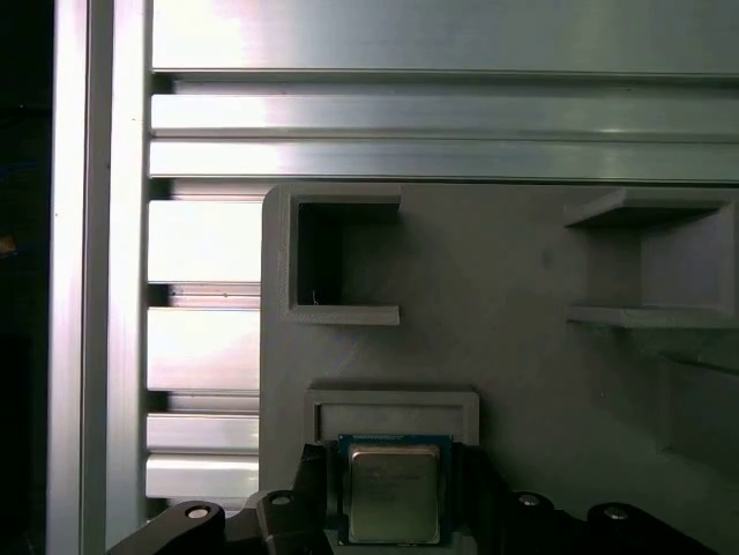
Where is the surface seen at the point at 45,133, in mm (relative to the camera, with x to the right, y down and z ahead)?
(-739, -340, 1027)

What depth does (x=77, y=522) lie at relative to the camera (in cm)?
16.9

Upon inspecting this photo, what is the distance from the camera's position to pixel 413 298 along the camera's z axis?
162 mm

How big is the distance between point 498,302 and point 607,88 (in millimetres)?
92

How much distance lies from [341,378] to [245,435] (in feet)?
0.143

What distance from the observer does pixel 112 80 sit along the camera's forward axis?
171mm

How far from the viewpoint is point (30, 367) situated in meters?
1.016

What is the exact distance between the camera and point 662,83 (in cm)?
17.0

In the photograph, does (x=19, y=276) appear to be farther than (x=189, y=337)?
Yes

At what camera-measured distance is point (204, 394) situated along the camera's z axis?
17.1cm

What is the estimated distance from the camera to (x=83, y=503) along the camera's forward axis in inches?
6.70

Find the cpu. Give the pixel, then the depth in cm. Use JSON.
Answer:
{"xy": [393, 489], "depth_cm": 14.7}

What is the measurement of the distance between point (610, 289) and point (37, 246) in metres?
1.206

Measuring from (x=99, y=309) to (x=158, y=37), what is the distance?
0.105m

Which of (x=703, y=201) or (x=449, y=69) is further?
(x=449, y=69)

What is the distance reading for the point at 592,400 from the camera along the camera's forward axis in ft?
0.528

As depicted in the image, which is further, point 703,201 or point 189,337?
point 189,337

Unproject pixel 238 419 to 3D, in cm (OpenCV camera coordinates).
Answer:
(-4.9, 5.1, 17.0)
